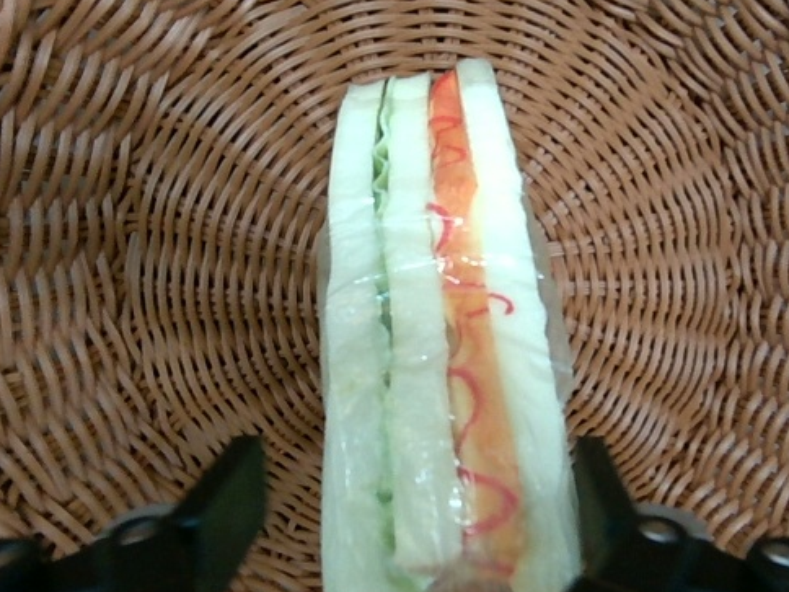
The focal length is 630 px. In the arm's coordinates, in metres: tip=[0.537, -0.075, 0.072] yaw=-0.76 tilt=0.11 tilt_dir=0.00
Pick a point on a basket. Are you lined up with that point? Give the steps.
Basket: at (729, 183)
Where the gripper would land: (423, 457)
Offset right in the image ≈ 0.110 m
Offset up in the image ≈ 0.070 m
Image right, in the arm's axes = (cos(yaw), sin(yaw)) = (cos(-0.76), sin(-0.76)) = (0.725, -0.689)
Image up, in the arm's axes = (-sin(yaw), cos(yaw)) = (0.689, 0.725)
Move = offset right × image right + offset up × image up = 0.110 × (0.725, -0.689) + 0.070 × (0.689, 0.725) = (0.128, -0.025) m
Goal = tip + move = (0.537, -0.075) + (0.128, -0.025) = (0.665, -0.100) m
Distance to move = √(0.128² + (-0.025)²) = 0.130 m
Lined up (within 0.02 m)? 0.130 ≥ 0.02, so no
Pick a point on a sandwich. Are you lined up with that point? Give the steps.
Sandwich: at (444, 379)
Where the gripper would land: (423, 457)
Offset right in the image ≈ 0.004 m
Offset up in the image ≈ 0.029 m
Image right, in the arm's axes = (cos(yaw), sin(yaw)) = (cos(-0.76), sin(-0.76)) = (0.725, -0.689)
Image up, in the arm's axes = (-sin(yaw), cos(yaw)) = (0.689, 0.725)
Move = offset right × image right + offset up × image up = 0.004 × (0.725, -0.689) + 0.029 × (0.689, 0.725) = (0.023, 0.018) m
Goal = tip + move = (0.537, -0.075) + (0.023, 0.018) = (0.560, -0.057) m
Distance to move = √(0.023² + 0.018²) = 0.029 m
Lined up (within 0.02 m)? 0.029 ≥ 0.02, so no
